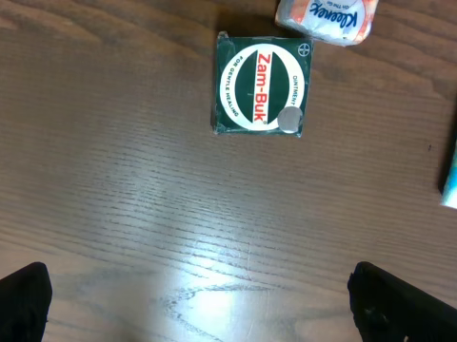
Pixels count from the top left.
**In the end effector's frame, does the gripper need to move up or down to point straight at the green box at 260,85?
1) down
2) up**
2

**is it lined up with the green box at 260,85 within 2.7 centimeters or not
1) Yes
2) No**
2

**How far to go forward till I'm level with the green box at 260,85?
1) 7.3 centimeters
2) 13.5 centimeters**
2

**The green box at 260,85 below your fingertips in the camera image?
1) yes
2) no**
2

